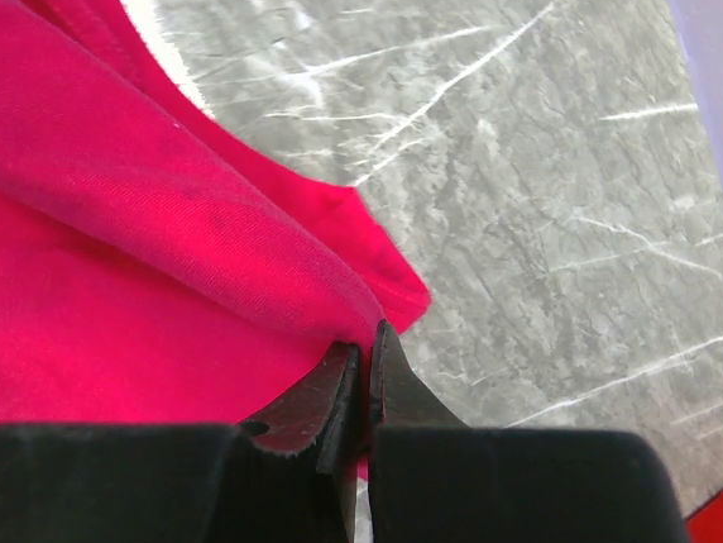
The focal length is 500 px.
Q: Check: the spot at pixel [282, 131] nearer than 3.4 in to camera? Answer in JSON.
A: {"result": false}
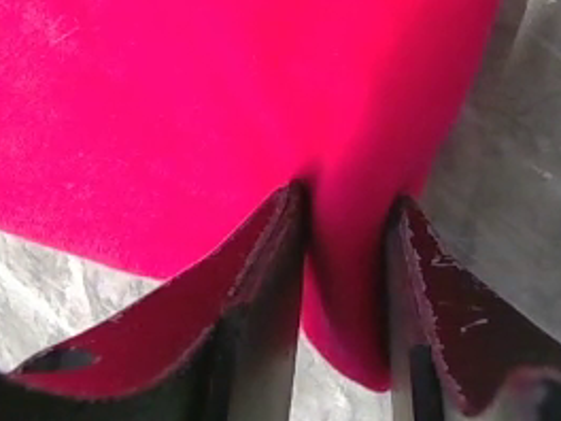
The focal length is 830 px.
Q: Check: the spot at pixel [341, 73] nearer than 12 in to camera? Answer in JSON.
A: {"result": true}
